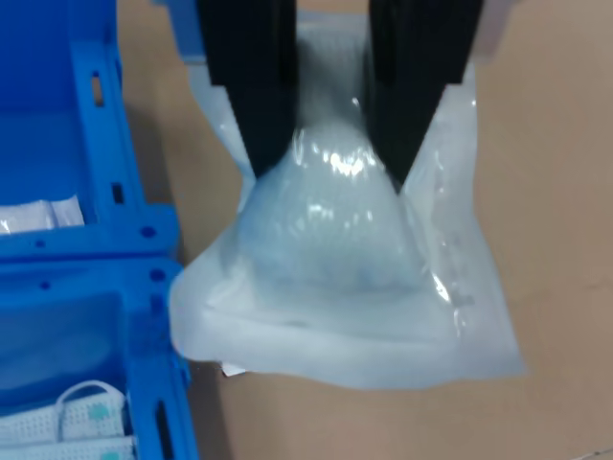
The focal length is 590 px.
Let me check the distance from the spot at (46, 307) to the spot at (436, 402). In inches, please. 7.1 inches
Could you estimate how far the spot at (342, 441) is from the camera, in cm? About 27.2 centimetres.
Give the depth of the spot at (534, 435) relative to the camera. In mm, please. Depth: 275 millimetres.
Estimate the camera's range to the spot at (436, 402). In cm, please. Around 28.0 centimetres.
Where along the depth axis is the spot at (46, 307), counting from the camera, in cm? Depth: 18.6 centimetres.
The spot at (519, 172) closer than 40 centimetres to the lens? Yes
